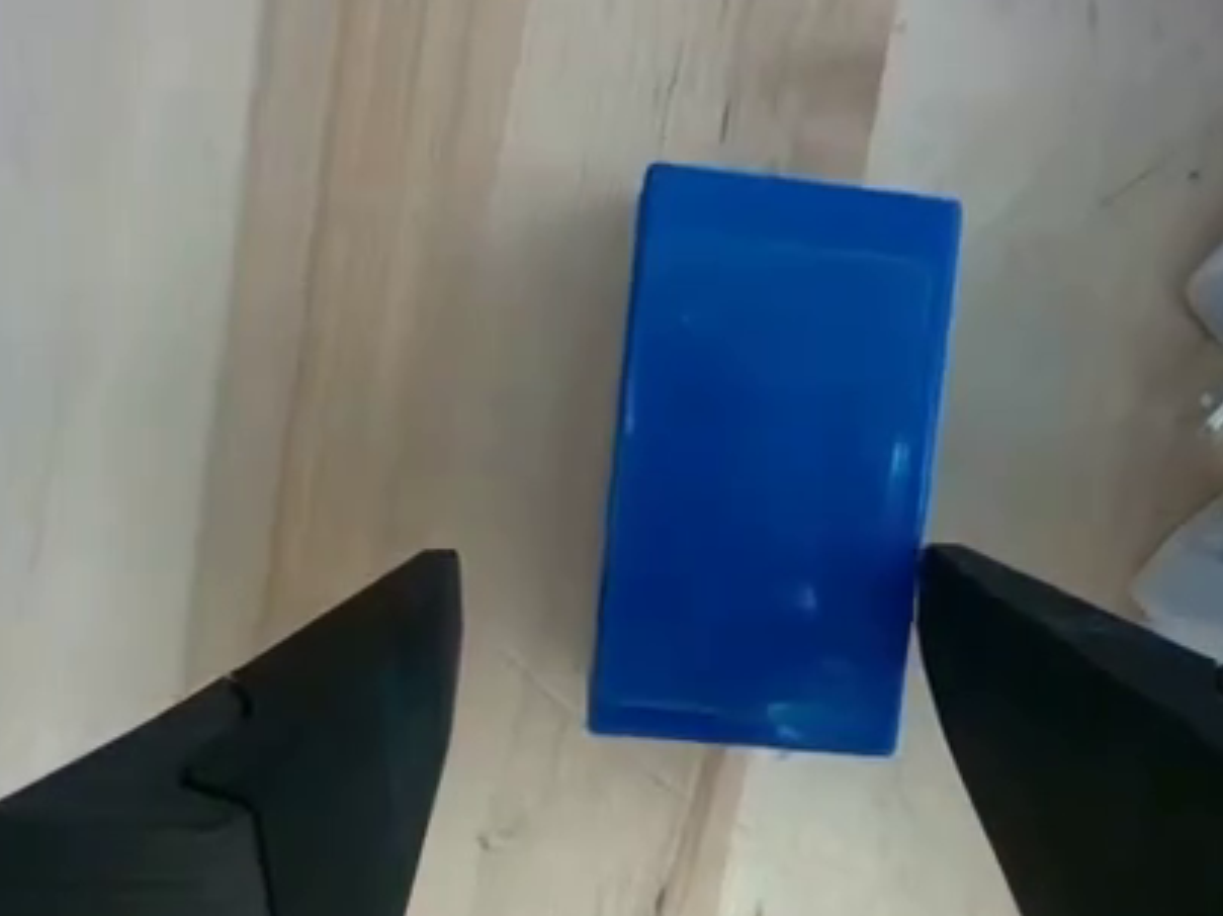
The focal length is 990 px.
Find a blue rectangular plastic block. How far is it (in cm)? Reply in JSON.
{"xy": [793, 271], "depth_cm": 10.2}
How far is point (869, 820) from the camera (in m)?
0.12
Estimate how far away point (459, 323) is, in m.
0.12
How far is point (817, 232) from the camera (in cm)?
10.3
